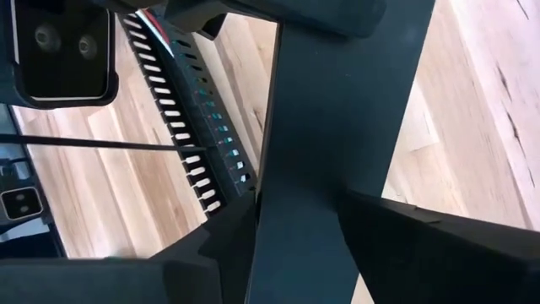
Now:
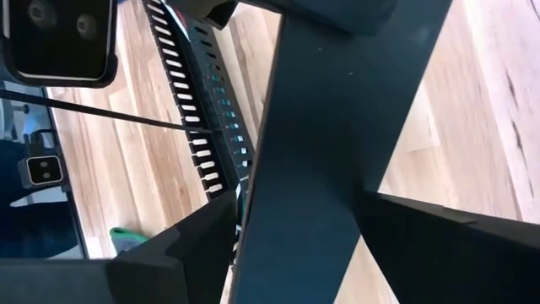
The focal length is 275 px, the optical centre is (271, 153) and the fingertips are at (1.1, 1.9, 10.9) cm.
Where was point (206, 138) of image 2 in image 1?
[199, 154]
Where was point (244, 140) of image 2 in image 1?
[239, 154]
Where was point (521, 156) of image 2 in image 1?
[519, 146]
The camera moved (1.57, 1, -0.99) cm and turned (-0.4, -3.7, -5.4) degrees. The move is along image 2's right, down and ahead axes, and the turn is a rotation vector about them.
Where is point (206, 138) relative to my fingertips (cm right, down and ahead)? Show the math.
Same point in image 1: (199, 154)
Lens distortion: small
Without the rotation = (199, 154) rotated by (0.4, 3.7, 5.4) degrees = (218, 146)
Disparity in x = 218 − 206 = 12 px
Pixels from centre = 218 − 271 = -53 px
Depth = (focal length × move right − pixels from centre × move ahead) / disparity = (275 × 1.57 − (-53) × (-0.99)) / 12 = (431.75 − 52.47) / 12 = 379.28 / 12 = 31.6 cm
Right of the camera = (x − centre x) × depth / focal length = (206 − 271) × 31.6 / 275 = -7.5 cm
Down from the camera = (y − centre y) × depth / focal length = (138 − 153) × 31.6 / 275 = -1.7 cm
Offset = (right, down, depth) − fingertips = (-7.5, -1.7, 31.6) − (1.1, 1.9, 10.9) = (-8.6, -3.6, 20.7) cm
Between the fingers? no
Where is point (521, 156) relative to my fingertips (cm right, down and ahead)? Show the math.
Same point in image 1: (519, 146)
Lens distortion: small
Without the rotation = (519, 146) rotated by (0.4, 3.7, 5.4) degrees = (553, 169)
Disparity in x = 553 − 521 = 32 px
Pixels from centre = 553 − 271 = 282 px
Depth = (focal length × move right − pixels from centre × move ahead) / disparity = (275 × 1.57 − 282 × (-0.99)) / 32 = (431.75 − (-279.18)) / 32 = 710.93 / 32 = 22.2 cm
Right of the camera ≈ 20.6 cm
Down from the camera ≈ 0.3 cm
Offset = (right, down, depth) − fingertips = (20.6, 0.3, 22.2) − (1.1, 1.9, 10.9) = (19.5, -1.6, 11.3) cm
Between the fingers? no
